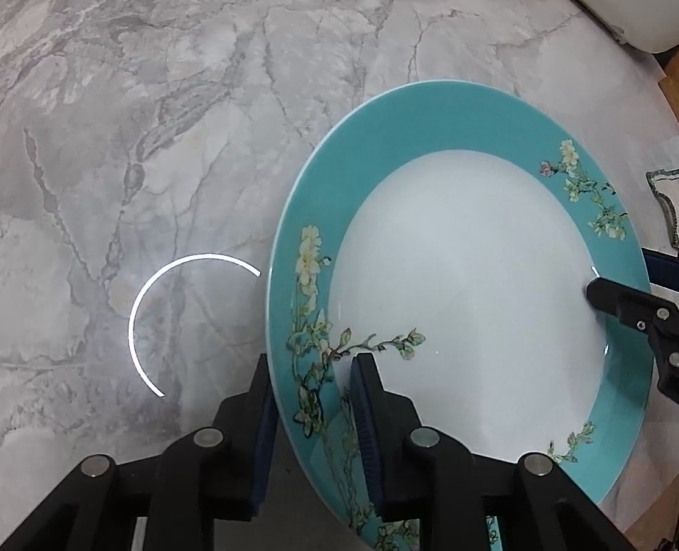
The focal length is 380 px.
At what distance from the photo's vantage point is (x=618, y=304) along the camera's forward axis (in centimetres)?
16.3

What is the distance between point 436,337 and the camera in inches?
6.10

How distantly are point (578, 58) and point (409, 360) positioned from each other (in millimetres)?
386

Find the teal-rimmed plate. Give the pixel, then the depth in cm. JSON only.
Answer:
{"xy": [462, 308], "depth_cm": 16.2}

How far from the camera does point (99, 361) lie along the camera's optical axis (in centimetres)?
12.7

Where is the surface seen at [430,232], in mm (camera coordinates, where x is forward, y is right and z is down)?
(161, 40, -19)

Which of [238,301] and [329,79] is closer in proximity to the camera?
[238,301]

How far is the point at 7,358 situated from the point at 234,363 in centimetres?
10.8

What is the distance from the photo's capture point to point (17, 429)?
107mm

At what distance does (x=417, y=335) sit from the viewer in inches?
5.99

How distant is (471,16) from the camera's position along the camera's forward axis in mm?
247

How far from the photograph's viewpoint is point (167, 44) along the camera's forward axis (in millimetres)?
163

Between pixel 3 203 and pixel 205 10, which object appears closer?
pixel 3 203

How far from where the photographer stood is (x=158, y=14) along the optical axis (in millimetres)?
167

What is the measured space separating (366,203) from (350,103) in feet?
0.248

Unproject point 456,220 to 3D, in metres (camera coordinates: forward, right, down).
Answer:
(0.166, 0.054, -0.025)

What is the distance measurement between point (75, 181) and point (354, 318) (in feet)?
0.458
